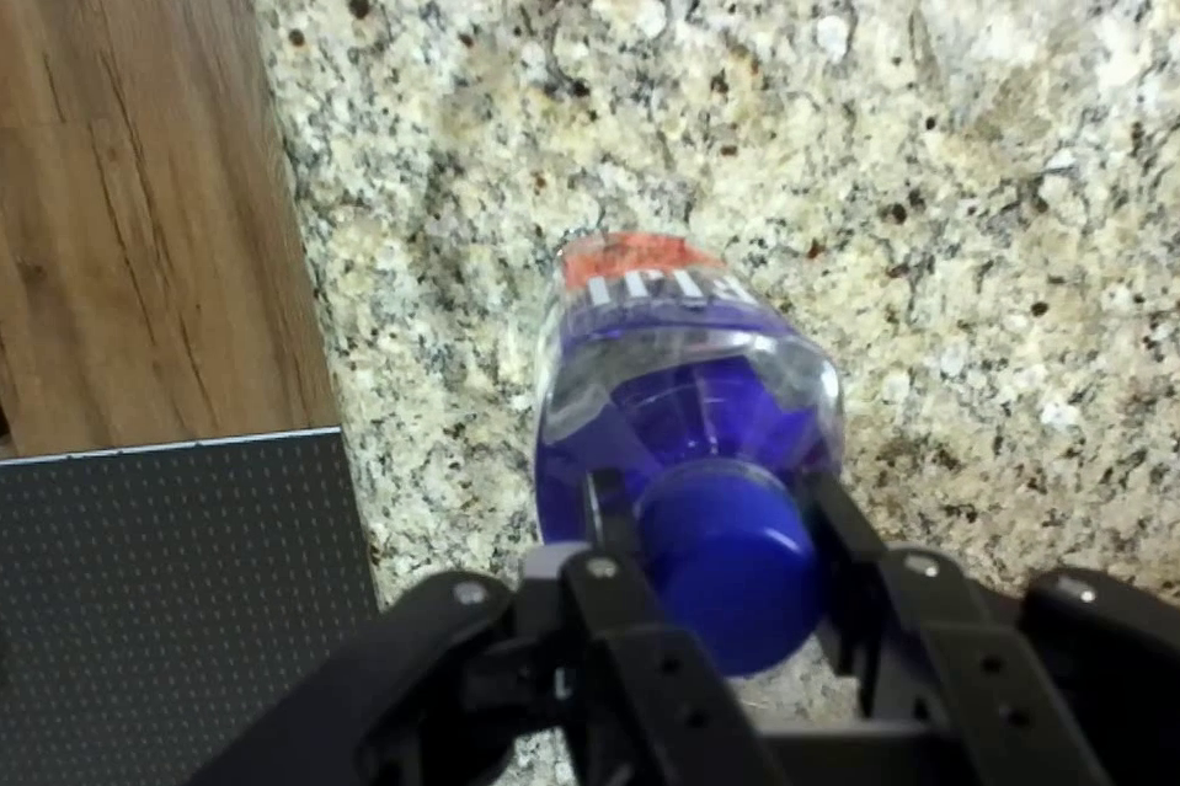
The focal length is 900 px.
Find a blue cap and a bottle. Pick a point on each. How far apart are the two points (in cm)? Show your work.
Blue cap: pixel (724, 536), depth ≈ 13.4 cm
Bottle: pixel (685, 389), depth ≈ 16.8 cm
Difference in the image plane ≈ 2.4 cm
Depth difference = 16.8 - 13.4 = 3.4 cm
Total distance = √(difference in the image plane² + depth difference²) = √(2.4² + 3.4²) = 4.2 cm
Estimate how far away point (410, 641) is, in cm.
10.8
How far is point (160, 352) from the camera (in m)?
1.21
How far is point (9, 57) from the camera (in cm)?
107.4
